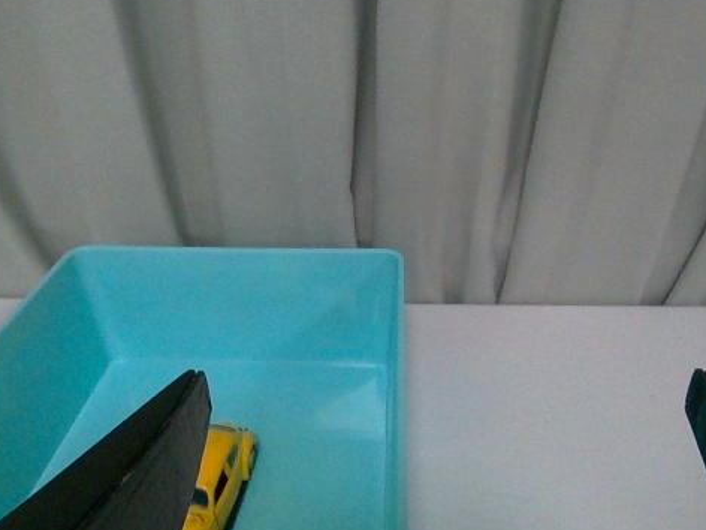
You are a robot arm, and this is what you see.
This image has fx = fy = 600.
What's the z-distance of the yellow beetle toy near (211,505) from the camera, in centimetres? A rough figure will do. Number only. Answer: 34
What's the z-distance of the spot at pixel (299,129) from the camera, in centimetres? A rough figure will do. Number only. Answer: 44
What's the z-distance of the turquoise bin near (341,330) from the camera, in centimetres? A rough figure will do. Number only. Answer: 47
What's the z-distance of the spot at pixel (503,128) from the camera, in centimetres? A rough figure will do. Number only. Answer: 44
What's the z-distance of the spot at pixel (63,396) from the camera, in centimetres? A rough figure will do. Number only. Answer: 43
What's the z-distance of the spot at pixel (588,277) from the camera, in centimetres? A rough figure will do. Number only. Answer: 52
